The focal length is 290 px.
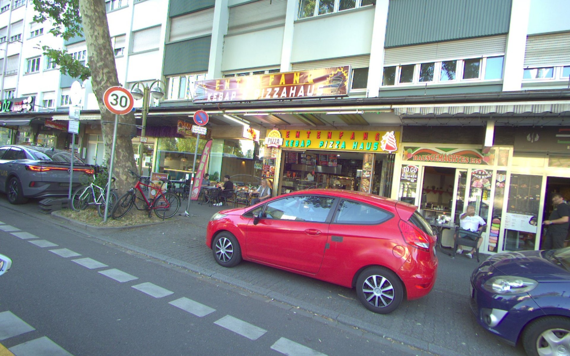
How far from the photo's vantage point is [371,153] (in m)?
9.59

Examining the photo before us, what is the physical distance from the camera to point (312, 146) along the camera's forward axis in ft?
34.7

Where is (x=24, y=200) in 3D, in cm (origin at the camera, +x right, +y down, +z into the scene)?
(-714, 38, 799)

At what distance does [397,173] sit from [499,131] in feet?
9.16

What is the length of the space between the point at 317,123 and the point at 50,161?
26.4 feet

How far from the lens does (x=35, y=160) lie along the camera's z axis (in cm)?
807

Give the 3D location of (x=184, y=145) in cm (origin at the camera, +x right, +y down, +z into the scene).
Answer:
(-661, -256, 1908)

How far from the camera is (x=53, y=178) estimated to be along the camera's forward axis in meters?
7.99

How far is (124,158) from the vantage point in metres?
7.08

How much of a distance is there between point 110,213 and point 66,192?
266 centimetres

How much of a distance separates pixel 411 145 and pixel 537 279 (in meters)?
6.48

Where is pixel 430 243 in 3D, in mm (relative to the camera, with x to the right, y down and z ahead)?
(1823, 701, 3717)

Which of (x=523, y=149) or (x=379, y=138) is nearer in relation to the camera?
(x=523, y=149)

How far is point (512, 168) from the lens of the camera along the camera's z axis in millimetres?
7886

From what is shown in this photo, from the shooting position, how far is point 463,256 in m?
7.45

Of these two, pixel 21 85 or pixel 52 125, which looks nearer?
pixel 52 125

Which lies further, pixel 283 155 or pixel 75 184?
pixel 283 155

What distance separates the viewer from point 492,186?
7946 mm

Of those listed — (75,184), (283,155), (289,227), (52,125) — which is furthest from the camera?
(52,125)

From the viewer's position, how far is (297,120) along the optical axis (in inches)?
408

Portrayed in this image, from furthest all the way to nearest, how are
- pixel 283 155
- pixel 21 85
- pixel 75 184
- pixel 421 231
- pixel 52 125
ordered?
1. pixel 21 85
2. pixel 52 125
3. pixel 283 155
4. pixel 75 184
5. pixel 421 231

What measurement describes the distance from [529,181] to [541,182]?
0.27 meters

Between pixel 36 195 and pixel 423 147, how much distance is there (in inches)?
430
